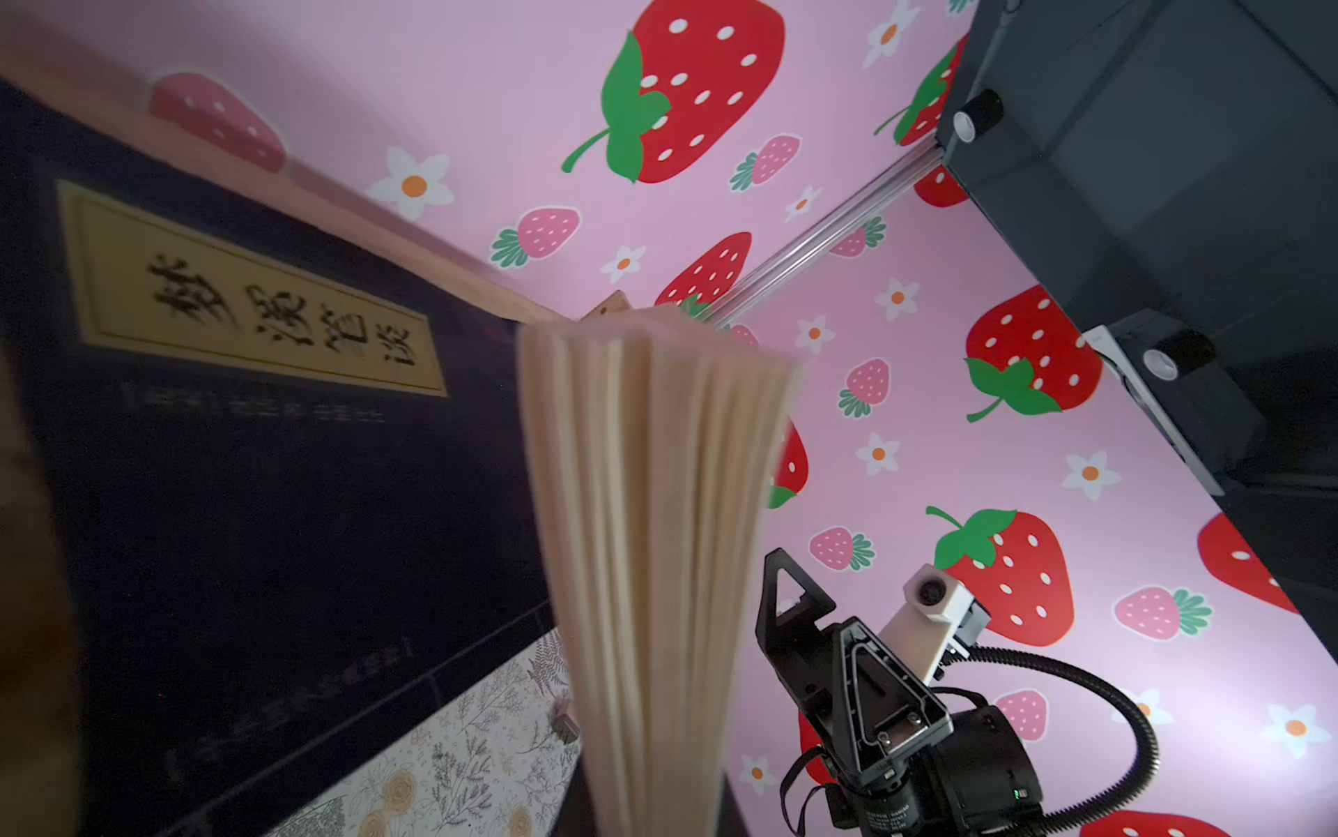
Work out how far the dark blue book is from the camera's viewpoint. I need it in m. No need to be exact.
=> About 0.11 m.
